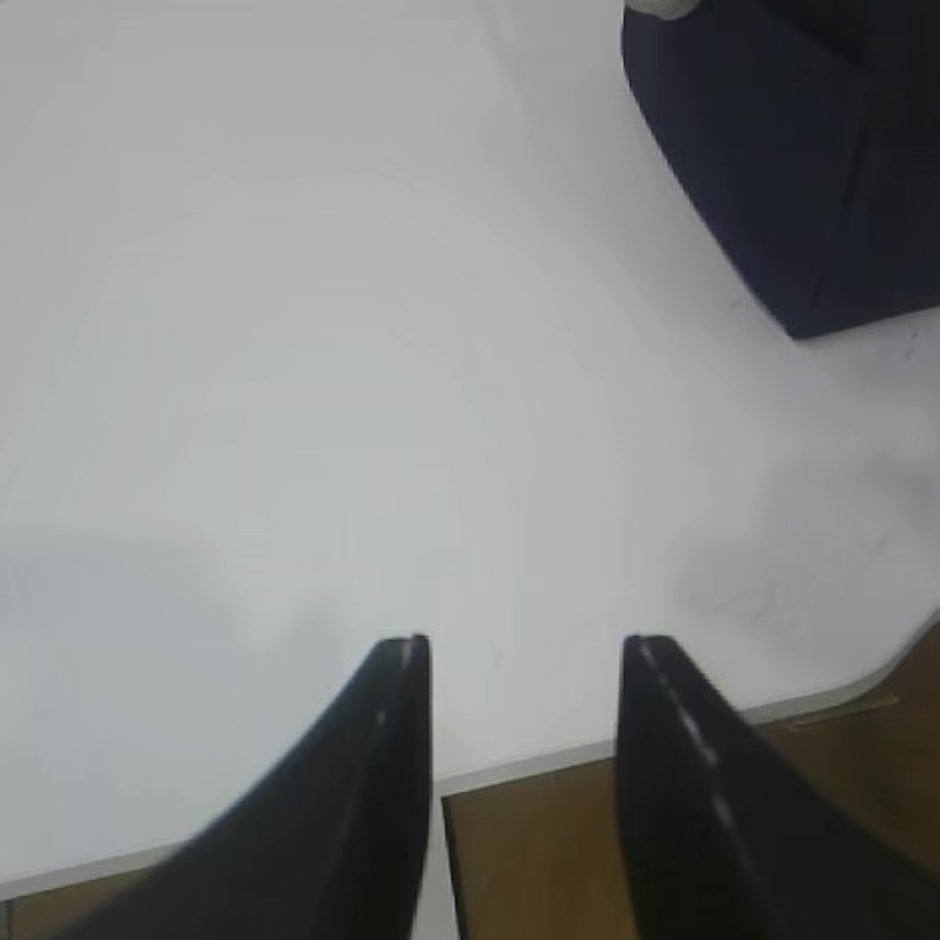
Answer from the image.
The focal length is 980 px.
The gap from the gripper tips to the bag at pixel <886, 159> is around 27.3 cm.
